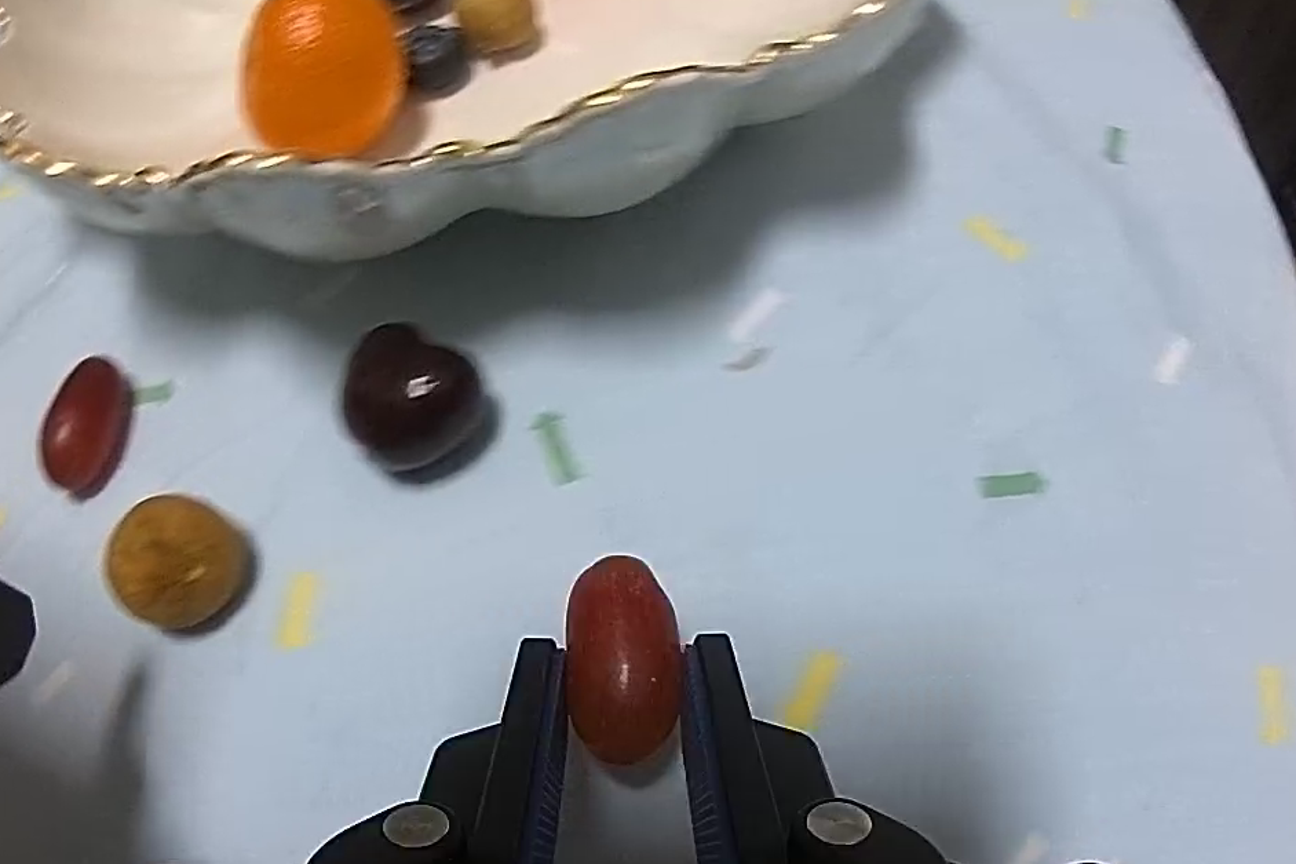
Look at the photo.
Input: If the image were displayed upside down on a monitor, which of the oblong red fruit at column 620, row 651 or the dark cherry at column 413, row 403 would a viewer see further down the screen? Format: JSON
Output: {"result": "the dark cherry"}
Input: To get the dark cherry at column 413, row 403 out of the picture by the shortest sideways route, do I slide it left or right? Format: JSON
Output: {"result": "left"}
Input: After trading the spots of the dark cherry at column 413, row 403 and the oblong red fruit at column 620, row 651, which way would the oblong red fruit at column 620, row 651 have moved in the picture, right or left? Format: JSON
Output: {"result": "left"}
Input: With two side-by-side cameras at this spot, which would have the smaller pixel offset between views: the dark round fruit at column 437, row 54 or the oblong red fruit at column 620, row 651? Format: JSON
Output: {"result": "the dark round fruit"}
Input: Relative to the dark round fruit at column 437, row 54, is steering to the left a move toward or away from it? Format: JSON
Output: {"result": "toward"}
